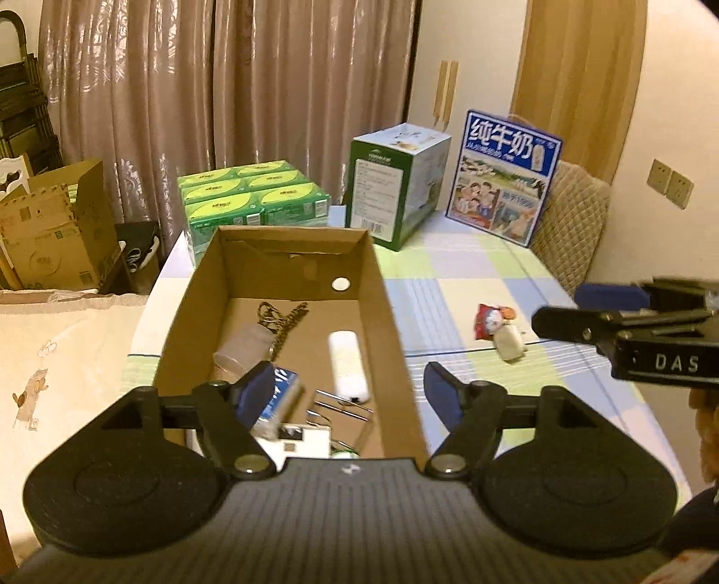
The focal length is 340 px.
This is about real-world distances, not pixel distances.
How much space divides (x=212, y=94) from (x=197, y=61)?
0.181m

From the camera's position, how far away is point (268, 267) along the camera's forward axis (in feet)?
1.563

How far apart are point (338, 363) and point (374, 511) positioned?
37.1 centimetres

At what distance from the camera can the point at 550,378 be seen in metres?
0.431

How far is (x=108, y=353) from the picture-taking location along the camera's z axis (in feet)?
2.260

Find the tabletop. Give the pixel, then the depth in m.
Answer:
(471,270), 0.637 m

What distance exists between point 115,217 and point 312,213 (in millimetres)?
1511

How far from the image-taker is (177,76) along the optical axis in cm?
113.0

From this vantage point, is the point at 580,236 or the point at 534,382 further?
the point at 580,236

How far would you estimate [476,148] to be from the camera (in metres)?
0.680

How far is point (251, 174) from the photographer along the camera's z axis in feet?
2.190

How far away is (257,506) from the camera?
1.86 inches

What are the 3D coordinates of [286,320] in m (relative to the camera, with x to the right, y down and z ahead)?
(-0.090, 0.047, 0.456)

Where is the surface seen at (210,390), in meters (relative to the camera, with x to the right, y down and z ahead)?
(-0.044, 0.033, 0.095)

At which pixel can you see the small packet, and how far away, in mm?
[496,326], 467 mm

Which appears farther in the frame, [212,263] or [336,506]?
[212,263]

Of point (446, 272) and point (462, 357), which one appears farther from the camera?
point (446, 272)

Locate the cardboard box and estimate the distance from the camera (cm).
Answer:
[390, 324], 32.8 cm

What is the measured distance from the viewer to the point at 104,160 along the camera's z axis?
4.153 ft

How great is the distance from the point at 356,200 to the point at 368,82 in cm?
101.6
